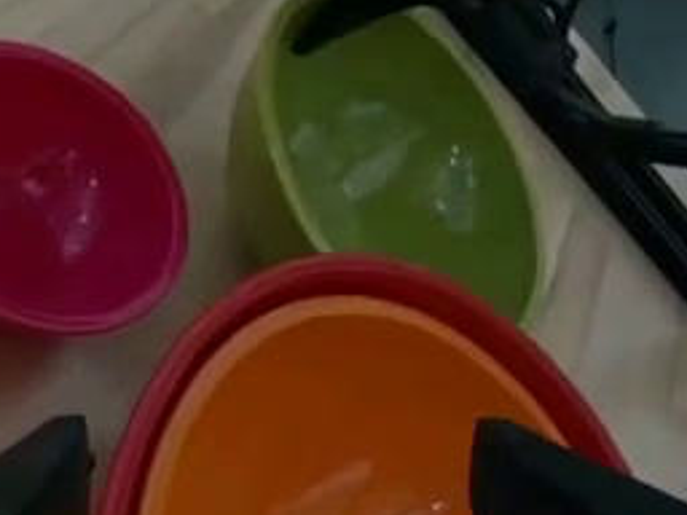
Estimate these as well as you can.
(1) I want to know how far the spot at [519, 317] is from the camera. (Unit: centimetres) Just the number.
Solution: 42.3
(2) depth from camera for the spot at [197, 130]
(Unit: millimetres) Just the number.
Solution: 442
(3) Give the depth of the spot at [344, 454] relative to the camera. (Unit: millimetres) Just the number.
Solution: 329
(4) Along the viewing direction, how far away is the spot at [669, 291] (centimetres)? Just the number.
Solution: 75.9
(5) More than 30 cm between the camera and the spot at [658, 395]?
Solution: yes
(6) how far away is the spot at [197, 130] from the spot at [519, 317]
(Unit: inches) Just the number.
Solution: 7.2
